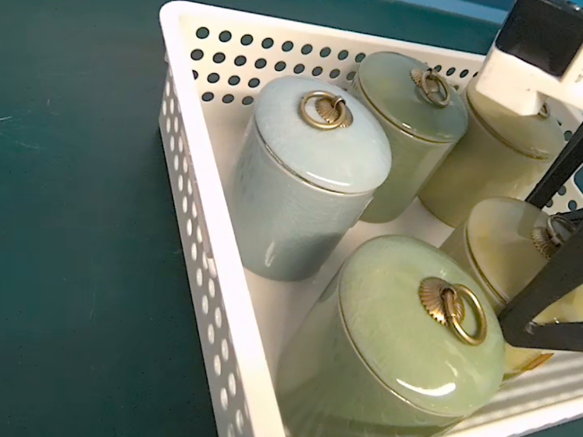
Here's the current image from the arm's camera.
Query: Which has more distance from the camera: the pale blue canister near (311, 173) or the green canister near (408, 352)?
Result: The pale blue canister is the more distant one.
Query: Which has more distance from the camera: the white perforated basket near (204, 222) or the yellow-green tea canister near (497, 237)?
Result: The yellow-green tea canister is the more distant one.
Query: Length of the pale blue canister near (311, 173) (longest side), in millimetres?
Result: About 107 millimetres.
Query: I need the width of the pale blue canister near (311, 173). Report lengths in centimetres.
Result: I'd estimate 7.0 centimetres.
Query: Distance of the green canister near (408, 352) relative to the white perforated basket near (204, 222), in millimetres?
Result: Straight line: 92 millimetres.
